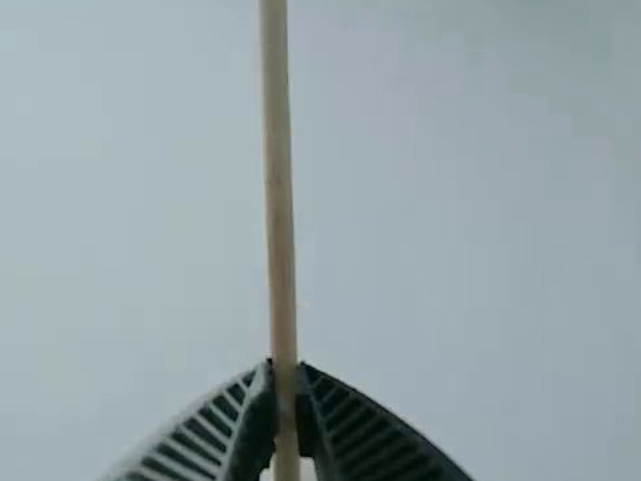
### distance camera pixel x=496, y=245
Around 63.9 cm.

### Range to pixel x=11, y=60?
Around 59.2 cm.

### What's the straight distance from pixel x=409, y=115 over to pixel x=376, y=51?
Around 8.1 cm.

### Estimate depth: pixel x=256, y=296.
Around 57.4 cm.

